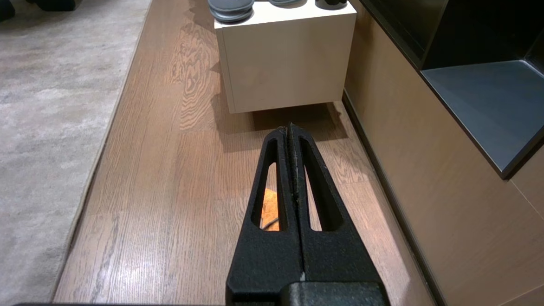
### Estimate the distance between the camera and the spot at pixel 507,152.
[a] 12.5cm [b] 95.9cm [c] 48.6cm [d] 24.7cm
c

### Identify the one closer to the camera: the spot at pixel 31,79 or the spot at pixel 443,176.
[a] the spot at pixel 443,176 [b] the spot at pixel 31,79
a

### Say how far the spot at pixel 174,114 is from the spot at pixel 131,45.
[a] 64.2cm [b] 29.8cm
a

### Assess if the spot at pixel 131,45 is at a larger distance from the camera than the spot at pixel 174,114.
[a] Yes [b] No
a

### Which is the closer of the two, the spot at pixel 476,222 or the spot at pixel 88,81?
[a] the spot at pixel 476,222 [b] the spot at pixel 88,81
a

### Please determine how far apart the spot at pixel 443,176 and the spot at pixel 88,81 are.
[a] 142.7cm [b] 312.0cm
a

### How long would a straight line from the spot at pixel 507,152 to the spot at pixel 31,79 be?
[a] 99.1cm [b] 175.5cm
b

